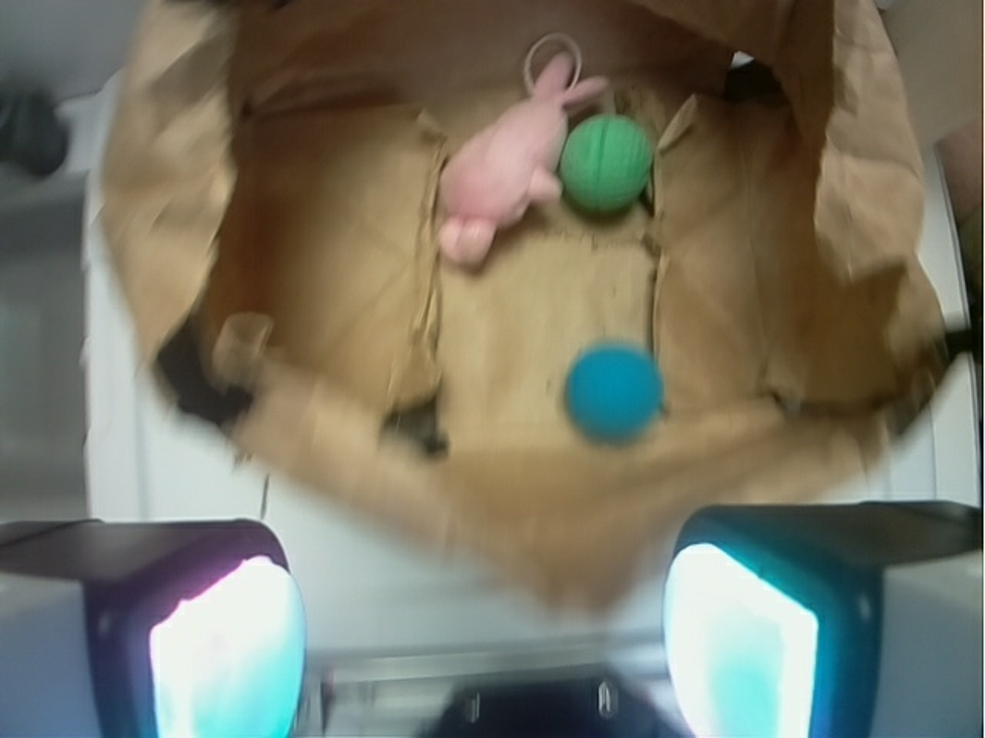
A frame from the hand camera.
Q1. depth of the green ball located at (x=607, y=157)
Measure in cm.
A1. 20.9 centimetres.

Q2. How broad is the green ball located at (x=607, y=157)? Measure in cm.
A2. About 3.8 centimetres across.

